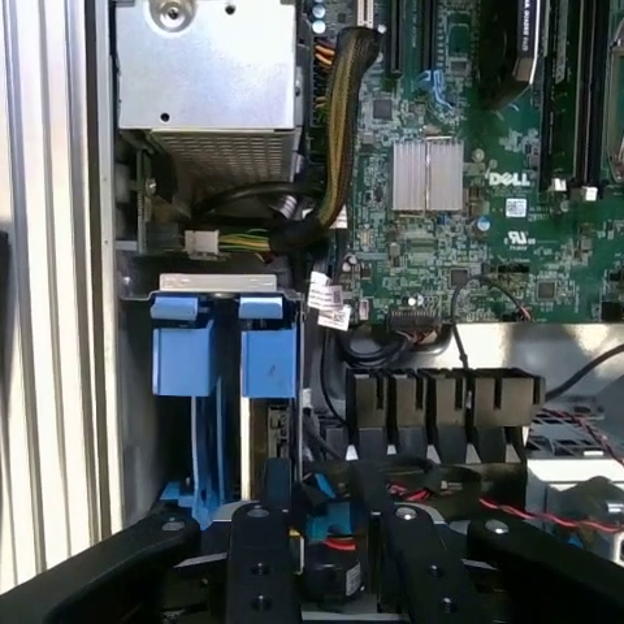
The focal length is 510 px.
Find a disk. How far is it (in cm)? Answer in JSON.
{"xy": [268, 364], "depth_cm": 19.8}
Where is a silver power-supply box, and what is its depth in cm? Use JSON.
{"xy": [207, 77], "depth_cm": 17.9}
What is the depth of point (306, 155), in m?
0.322
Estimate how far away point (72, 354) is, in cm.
36.2
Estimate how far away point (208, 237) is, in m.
0.247
